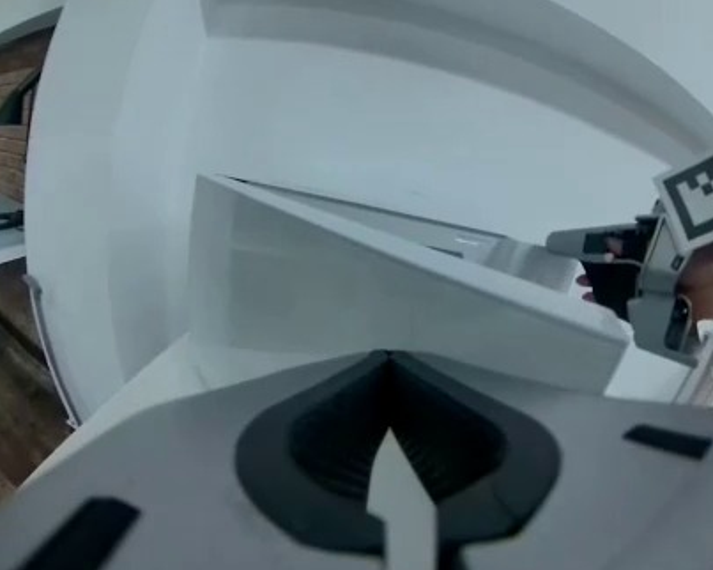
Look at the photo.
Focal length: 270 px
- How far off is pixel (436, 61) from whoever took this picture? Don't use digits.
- Four hundred twenty-nine millimetres.
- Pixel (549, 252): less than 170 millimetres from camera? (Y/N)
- N.
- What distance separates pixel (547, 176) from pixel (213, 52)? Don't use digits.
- Eight hundred seventy millimetres.
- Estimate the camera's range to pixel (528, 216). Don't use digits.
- Five hundred forty-four millimetres.
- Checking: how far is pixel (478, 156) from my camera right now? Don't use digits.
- Five hundred two millimetres.
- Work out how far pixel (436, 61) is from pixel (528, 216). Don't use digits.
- Four hundred twenty-nine millimetres.
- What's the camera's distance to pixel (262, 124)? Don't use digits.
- Five hundred eight millimetres.
